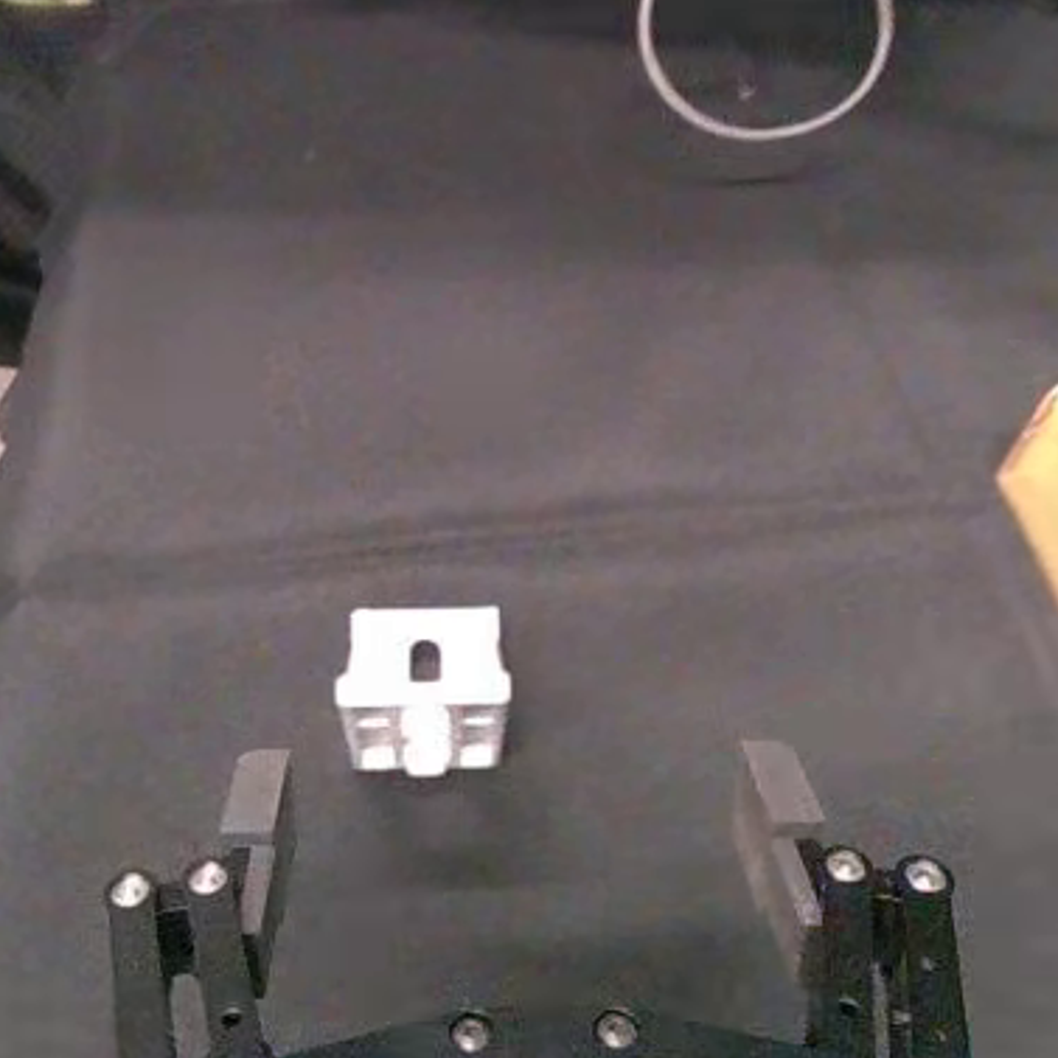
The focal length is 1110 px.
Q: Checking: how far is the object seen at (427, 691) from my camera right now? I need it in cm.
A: 22.6 centimeters
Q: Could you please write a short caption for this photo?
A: An open robotic gripper faces a small white part on a dark cloth.
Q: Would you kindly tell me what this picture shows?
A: It shows a dark cloth-covered surface with a white object in front of an open two-fingered gripper, a round-rimmed item at the top and part of a yellowish-orange object at the right edge.
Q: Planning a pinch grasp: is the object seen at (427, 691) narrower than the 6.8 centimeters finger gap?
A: yes
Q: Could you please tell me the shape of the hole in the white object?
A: The hole is an upright slot with a rounded top.
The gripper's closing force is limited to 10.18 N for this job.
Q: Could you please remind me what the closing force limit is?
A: 10.18 N
